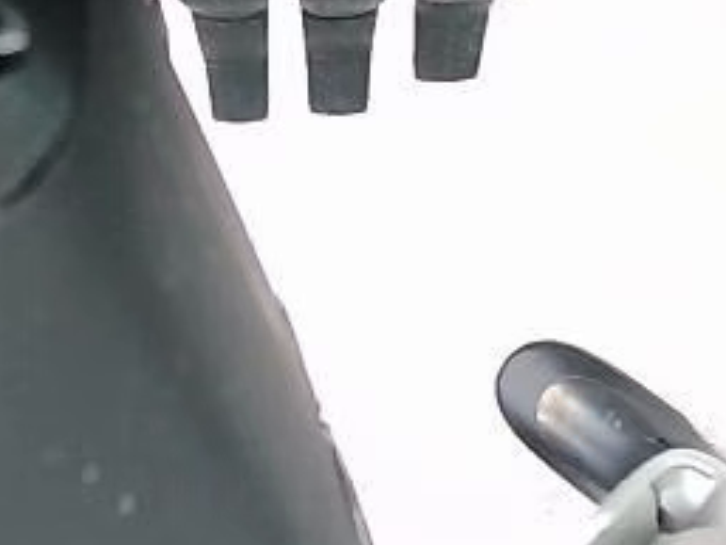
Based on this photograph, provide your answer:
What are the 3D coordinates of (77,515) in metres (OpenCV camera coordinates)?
(-0.026, 0.022, 0.076)

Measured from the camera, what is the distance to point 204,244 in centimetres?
7.6

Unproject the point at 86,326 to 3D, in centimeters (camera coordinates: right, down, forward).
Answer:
(-2.3, 0.4, 6.7)

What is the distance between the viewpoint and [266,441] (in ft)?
0.284

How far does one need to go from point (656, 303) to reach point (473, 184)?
4.85 inches

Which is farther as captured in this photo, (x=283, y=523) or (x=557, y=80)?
(x=557, y=80)

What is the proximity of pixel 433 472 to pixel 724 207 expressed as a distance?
0.227 m

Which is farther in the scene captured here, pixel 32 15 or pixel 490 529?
pixel 490 529

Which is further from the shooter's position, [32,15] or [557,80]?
[557,80]

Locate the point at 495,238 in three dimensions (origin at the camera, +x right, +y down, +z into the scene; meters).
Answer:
(0.078, -0.023, 0.536)

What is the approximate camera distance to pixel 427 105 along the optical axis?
546 millimetres

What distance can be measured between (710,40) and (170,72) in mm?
511

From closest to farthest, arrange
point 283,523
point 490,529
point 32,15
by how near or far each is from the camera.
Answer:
point 32,15 < point 283,523 < point 490,529

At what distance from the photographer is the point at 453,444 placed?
53.4cm

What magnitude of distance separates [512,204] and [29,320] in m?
0.488

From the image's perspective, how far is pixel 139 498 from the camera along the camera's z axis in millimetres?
78

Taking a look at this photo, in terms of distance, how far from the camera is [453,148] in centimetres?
54.3

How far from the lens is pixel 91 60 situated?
60mm

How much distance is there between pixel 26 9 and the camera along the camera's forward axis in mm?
55

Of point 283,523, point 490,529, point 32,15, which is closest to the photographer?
point 32,15

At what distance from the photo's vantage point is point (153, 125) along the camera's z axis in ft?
0.221

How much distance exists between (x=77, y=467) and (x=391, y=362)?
0.472 m
